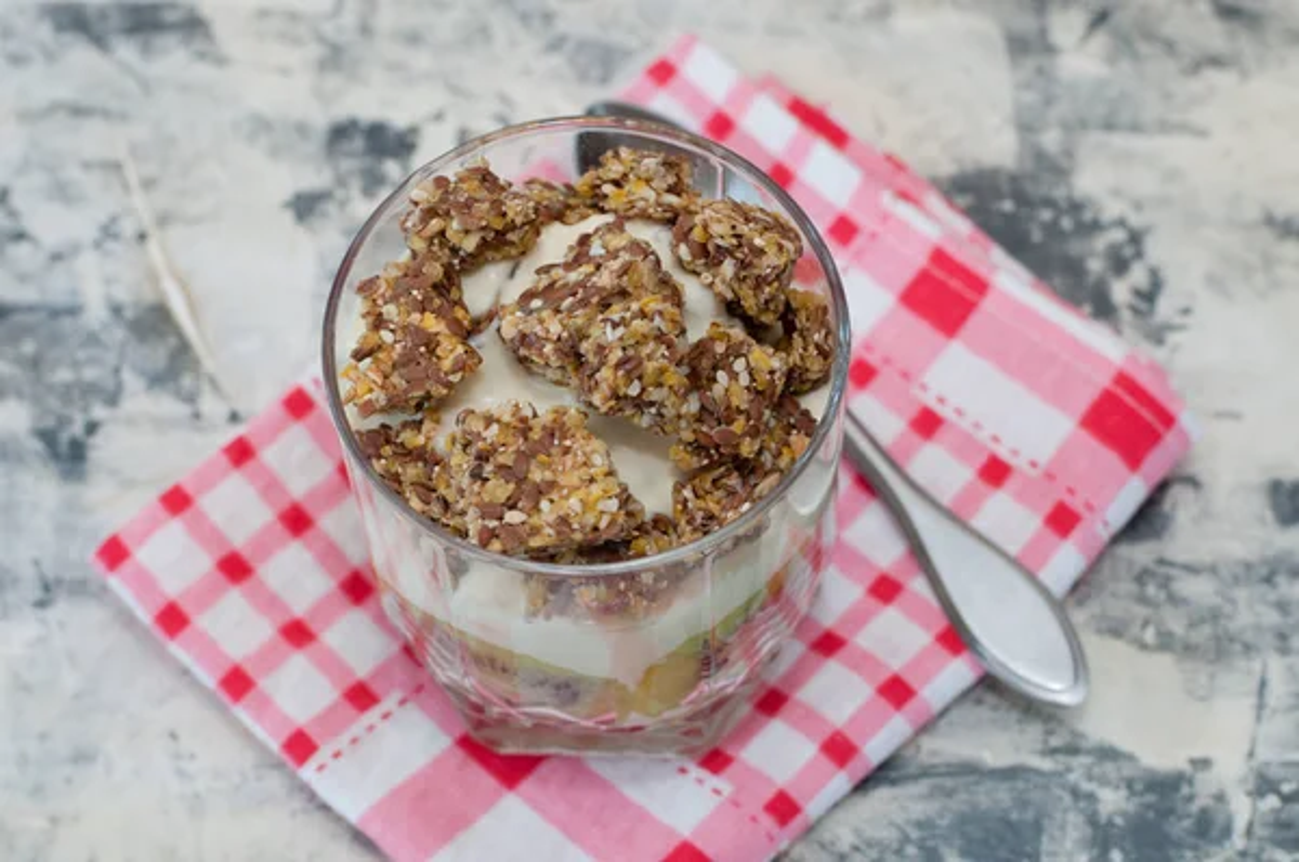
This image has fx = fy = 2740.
<question>Depth reading at the glass jar located at (691, 585)?</question>
<answer>0.438 metres</answer>
<question>Am I right that the glass rim located at (646, 133) is wider than 0.12 metres? (Y/N)</question>
<answer>N</answer>
<question>How far does the camera sit from the metal spoon located at (942, 540)?</question>
<answer>0.514 metres</answer>
<question>Jaw opening for the parfait dessert located at (589, 447)?</question>
<answer>0.078 metres</answer>
<question>Do you know how wide the glass jar located at (691, 585) is?</question>
<answer>0.077 metres</answer>
